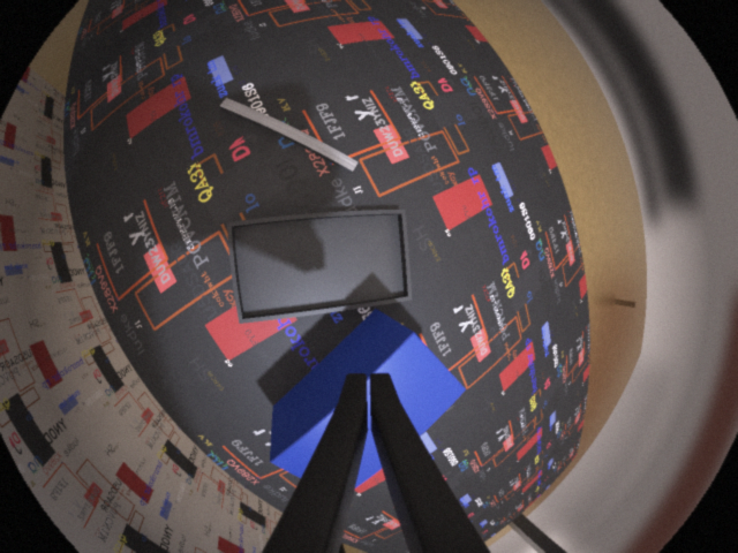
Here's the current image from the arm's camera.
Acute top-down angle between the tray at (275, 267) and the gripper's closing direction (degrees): 4
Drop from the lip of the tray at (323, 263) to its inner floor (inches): 0.3
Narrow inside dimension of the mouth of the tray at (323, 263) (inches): 2.7
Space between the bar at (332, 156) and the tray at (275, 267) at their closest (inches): 1.3
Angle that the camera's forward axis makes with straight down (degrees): 18
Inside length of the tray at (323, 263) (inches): 5.3
